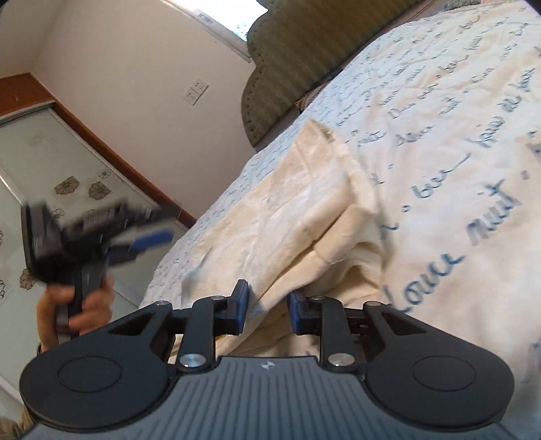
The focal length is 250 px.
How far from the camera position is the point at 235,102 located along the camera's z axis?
4.724ft

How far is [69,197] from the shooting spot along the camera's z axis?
1206 millimetres

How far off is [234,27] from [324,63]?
612mm

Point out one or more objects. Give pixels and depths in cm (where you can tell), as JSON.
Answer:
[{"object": "bedspread", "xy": [456, 135]}, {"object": "frosted flower-pattern door", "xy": [61, 190], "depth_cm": 118.2}, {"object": "wall socket", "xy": [199, 88], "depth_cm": 139.2}, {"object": "pants", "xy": [304, 216]}]

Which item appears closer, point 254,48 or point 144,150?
point 254,48

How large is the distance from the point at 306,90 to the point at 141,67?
1129 mm

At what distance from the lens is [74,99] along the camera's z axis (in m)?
1.37

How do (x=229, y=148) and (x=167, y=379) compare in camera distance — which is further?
(x=229, y=148)

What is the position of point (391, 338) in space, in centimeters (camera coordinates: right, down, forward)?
(3.5, 3.2, 6.2)

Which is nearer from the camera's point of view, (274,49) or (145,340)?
(145,340)

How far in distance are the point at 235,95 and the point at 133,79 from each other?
76.9cm

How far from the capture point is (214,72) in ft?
4.38

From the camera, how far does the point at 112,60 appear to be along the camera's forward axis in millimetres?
1233

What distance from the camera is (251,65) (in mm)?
1306

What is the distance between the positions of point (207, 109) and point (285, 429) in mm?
1698

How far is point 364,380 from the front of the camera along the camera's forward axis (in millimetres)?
50

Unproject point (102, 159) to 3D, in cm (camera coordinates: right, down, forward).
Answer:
(-133.1, -54.2, 160.5)

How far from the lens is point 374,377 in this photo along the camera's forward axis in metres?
0.05
